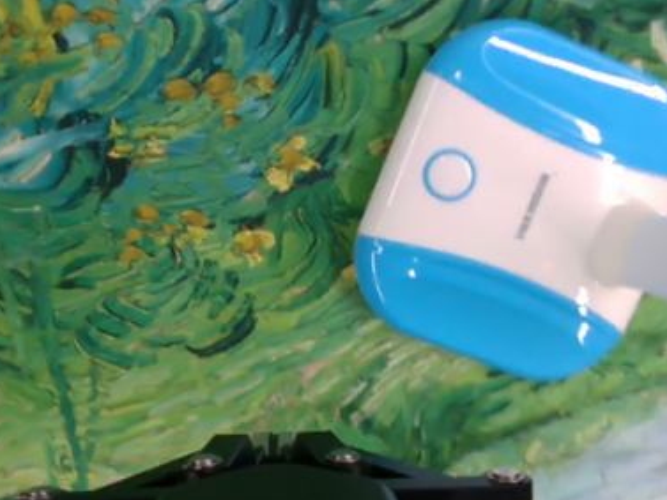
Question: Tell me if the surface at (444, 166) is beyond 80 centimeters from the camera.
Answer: no

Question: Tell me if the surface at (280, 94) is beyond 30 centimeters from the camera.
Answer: yes

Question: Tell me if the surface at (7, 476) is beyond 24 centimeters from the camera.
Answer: yes

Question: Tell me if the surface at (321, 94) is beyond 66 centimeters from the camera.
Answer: no

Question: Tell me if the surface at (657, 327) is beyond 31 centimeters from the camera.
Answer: yes

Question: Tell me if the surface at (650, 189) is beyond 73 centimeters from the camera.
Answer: no

